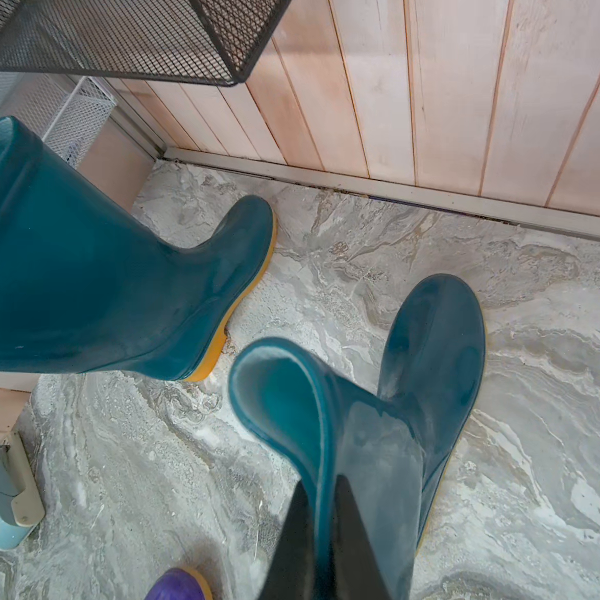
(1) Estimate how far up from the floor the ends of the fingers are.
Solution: 25.9 cm
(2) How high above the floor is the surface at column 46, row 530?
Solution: 0.0 cm
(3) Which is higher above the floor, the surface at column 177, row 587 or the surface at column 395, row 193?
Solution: the surface at column 177, row 587
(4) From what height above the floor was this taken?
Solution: 36.0 cm
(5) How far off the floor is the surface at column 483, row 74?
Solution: 13.0 cm
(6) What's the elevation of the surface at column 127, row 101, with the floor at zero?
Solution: 8.6 cm
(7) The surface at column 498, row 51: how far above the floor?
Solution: 14.7 cm
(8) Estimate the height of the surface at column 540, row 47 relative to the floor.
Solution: 14.9 cm
